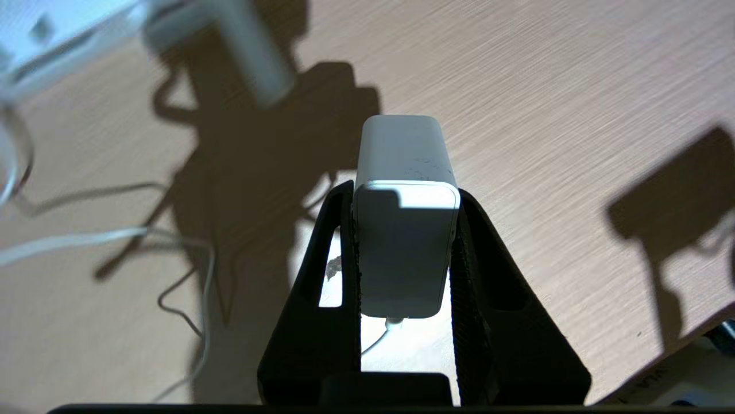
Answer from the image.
the surface at (96, 121) z distance from camera ... 10.4 inches
the surface at (234, 119) depth from viewpoint ... 10.6 inches
the surface at (149, 317) / the surface at (291, 171) distance ... 6.2 inches
Euclidean distance the surface at (234, 119) to the surface at (43, 29) ... 5.3 inches
the surface at (243, 151) depth ... 10.7 inches
the surface at (417, 25) distance to camera ... 10.5 inches
